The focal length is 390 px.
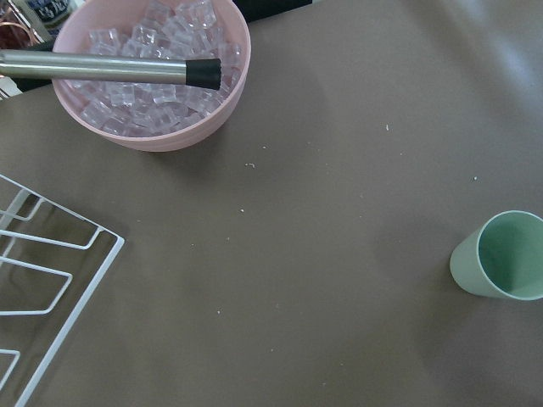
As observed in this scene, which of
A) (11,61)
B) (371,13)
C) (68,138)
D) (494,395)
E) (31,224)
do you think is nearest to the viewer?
(11,61)

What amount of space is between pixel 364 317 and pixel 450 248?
0.120m

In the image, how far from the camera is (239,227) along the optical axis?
0.431 metres

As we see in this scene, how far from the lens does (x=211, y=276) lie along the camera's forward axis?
41.5 cm

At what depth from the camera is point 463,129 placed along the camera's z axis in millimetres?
462

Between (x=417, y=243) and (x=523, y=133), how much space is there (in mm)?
191

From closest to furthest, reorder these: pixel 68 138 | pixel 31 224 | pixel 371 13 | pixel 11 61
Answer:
pixel 11 61, pixel 31 224, pixel 68 138, pixel 371 13

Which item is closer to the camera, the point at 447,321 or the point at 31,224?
the point at 447,321

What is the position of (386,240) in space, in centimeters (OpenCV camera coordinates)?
(12.3, 3.7, 42.5)

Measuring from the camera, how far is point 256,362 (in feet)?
1.279

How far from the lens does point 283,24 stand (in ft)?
1.673

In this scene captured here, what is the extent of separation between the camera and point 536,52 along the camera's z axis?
19.41 inches

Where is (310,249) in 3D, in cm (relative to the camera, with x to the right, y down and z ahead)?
(4.2, 4.7, 42.2)

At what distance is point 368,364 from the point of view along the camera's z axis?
0.388 meters

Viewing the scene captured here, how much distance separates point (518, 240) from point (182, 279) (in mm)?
338

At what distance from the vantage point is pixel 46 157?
18.05 inches

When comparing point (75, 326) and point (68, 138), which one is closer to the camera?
point (75, 326)

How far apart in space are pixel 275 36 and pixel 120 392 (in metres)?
0.443

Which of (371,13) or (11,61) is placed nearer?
(11,61)

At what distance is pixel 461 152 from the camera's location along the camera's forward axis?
45.4 cm

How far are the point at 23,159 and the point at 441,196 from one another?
48.0 cm

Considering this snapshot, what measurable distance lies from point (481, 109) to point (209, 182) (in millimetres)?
332

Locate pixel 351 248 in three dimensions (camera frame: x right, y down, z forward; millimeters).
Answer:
(85, 45, 423)
